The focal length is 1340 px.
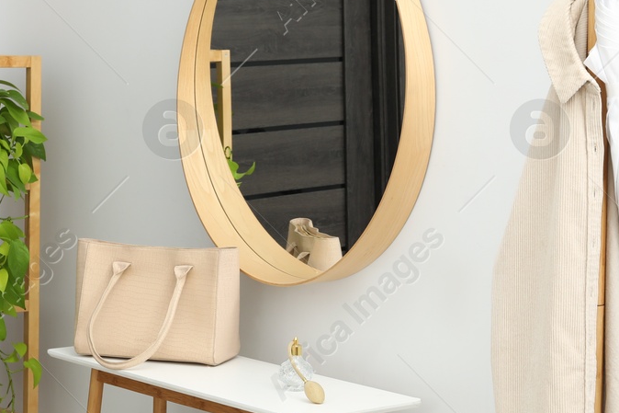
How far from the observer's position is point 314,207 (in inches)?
103

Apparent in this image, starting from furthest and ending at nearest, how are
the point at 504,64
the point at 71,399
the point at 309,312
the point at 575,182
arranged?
1. the point at 71,399
2. the point at 309,312
3. the point at 504,64
4. the point at 575,182

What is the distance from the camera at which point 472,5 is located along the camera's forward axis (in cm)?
234

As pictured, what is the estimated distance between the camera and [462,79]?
236 centimetres

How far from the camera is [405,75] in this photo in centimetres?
241

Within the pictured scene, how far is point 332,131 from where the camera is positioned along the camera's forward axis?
2.58 metres

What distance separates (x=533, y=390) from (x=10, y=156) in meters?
1.71

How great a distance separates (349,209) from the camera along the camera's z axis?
8.37 feet

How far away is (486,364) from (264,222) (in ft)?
2.11

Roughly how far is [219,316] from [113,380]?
31cm

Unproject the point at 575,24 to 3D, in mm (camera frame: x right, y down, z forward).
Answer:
(366, -249, 1853)

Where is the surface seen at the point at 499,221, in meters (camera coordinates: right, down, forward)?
(0.32, 0.03, 2.28)

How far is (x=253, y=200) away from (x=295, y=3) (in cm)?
41

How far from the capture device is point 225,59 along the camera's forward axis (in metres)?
2.81

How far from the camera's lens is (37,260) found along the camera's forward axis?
10.9 ft

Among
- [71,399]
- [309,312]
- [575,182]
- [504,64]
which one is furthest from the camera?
[71,399]

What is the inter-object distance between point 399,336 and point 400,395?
11 centimetres

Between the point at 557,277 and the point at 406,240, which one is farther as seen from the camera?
the point at 406,240

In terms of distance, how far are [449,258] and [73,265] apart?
1326 millimetres

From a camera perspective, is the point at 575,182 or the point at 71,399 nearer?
the point at 575,182

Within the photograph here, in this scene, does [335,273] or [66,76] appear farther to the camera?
[66,76]

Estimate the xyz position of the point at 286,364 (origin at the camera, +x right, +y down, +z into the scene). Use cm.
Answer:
(-4, 29, 245)

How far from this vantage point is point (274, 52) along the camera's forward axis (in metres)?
2.72
